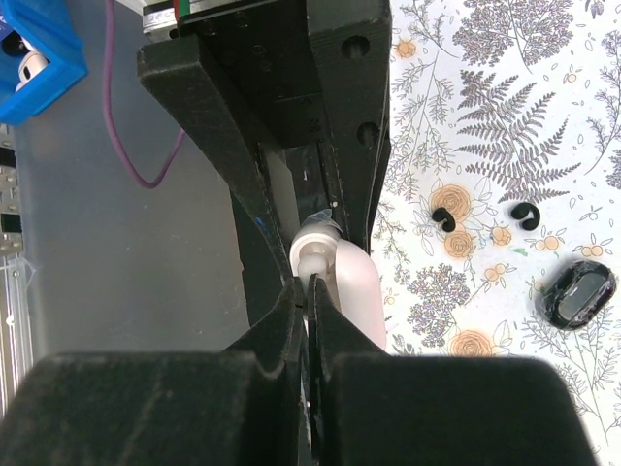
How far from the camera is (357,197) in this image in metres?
0.148

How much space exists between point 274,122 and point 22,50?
2.130 ft

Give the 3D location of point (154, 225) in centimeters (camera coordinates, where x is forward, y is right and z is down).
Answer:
(50.9, -20.9, -1.5)

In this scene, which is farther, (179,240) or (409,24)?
(179,240)

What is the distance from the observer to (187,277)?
0.488m

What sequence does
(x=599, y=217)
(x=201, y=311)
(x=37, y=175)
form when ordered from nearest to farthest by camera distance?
(x=599, y=217) < (x=201, y=311) < (x=37, y=175)

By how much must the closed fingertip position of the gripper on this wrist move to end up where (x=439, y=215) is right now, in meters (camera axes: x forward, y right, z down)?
(0.227, 0.128, -0.041)

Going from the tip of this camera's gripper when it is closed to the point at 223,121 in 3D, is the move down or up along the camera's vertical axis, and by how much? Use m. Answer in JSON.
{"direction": "up", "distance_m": 0.058}

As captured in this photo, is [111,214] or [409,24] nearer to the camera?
[409,24]

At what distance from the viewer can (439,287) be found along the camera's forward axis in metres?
0.387

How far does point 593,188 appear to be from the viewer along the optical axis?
0.346 meters

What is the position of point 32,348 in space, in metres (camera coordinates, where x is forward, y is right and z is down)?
(0.584, -0.431, 0.172)

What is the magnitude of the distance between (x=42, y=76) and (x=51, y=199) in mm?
176

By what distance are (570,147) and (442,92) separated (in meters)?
0.131

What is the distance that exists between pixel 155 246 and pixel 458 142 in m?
0.392

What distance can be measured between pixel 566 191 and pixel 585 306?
0.106 m

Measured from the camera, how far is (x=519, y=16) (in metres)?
0.372

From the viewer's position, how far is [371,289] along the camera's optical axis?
144 mm

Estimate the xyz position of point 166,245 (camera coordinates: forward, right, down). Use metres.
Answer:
(0.502, -0.190, 0.010)

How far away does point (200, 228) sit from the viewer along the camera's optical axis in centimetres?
48.4

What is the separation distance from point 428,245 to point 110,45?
0.518m

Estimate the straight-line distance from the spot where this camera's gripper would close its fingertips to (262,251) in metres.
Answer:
0.309

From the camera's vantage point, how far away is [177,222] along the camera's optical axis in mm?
497

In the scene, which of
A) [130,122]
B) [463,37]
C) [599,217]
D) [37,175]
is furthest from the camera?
[37,175]

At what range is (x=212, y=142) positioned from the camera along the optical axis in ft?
0.443

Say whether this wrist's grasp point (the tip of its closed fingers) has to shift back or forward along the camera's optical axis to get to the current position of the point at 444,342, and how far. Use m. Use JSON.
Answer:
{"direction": "forward", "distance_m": 0.234}

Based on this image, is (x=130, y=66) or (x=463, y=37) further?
(x=130, y=66)
